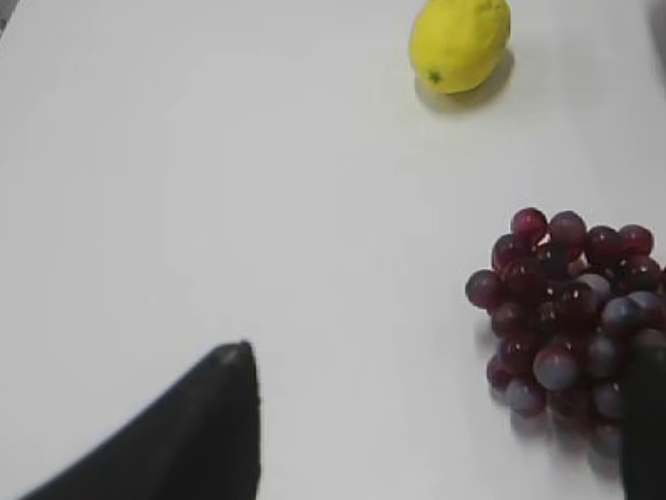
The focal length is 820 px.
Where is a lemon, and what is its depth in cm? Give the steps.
Pixel: (462, 35)
Endpoints: (412, 32), (509, 44)
Size in the image = √((509 − 412)² + (44 − 32)²) = 98 px
Real size ≈ 5.6 cm
Distance from the camera = focal length × real size / size in the image = 820 × 5.6 / 98 = 46.9 cm
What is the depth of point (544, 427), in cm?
34.6
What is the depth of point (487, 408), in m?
0.355
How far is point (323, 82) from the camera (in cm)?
51.5
